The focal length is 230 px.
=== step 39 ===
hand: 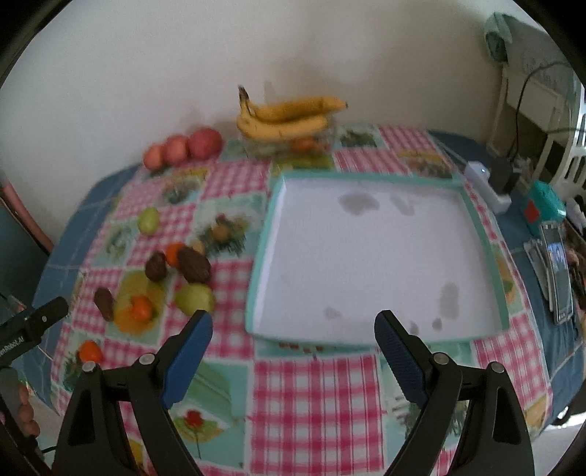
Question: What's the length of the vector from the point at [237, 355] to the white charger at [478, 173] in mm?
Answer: 488

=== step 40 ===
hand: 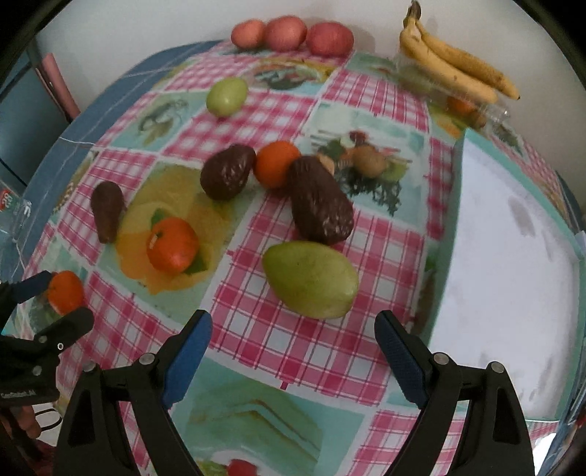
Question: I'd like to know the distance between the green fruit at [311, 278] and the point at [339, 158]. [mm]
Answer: 116

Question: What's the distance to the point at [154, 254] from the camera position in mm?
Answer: 116

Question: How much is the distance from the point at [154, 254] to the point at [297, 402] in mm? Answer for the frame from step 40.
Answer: 122

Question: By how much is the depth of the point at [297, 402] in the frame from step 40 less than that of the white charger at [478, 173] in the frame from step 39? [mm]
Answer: 185

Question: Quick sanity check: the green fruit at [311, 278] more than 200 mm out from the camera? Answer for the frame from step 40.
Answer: Nope.

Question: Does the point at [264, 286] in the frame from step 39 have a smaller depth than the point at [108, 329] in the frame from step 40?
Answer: Nope.

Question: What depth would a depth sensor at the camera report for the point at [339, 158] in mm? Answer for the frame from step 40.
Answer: 171

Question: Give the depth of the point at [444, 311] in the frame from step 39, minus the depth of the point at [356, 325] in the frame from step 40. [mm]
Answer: 75

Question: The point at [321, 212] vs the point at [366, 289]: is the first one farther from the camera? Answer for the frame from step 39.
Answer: Yep.

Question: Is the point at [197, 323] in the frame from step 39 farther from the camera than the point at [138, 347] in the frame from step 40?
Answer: Nope.

